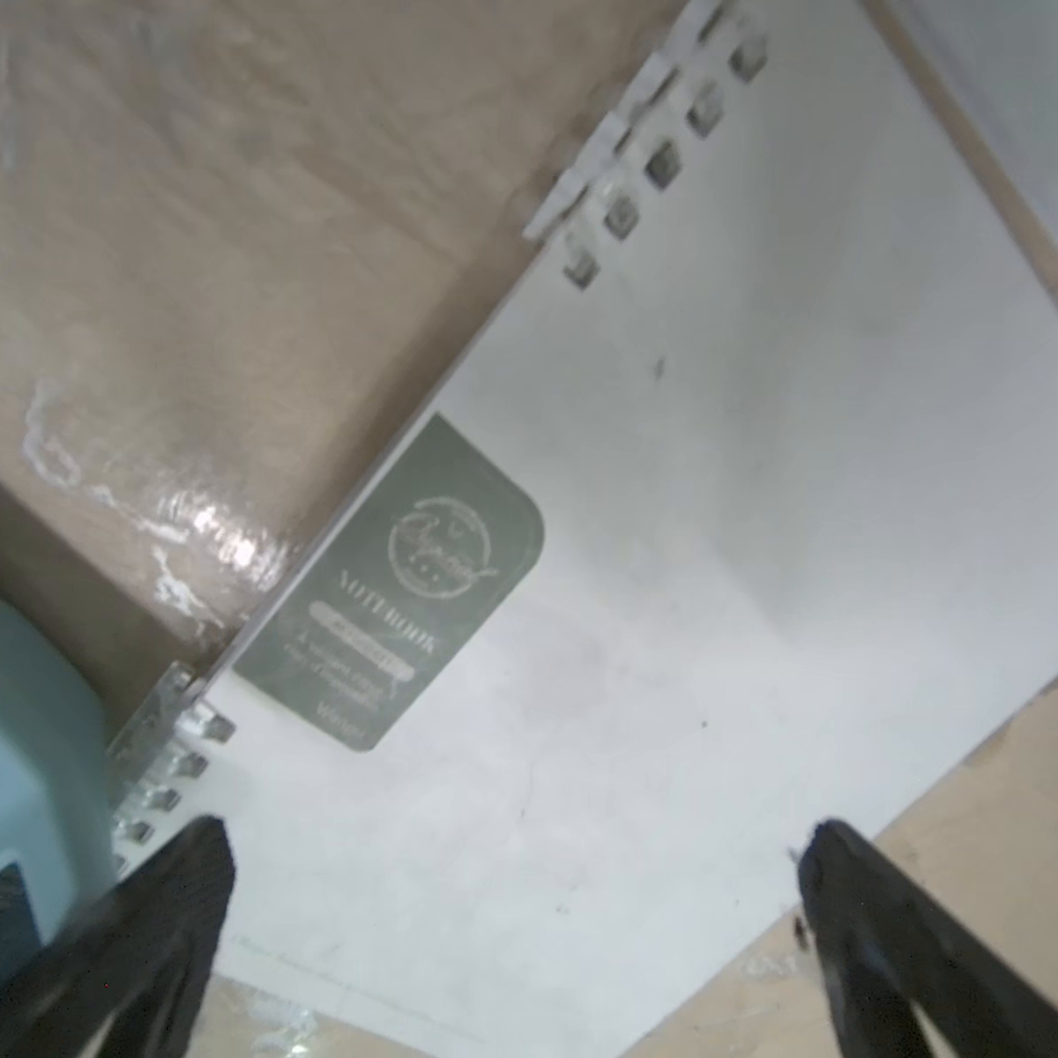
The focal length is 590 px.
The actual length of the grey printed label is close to 6 centimeters.
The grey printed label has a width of 3 centimeters.
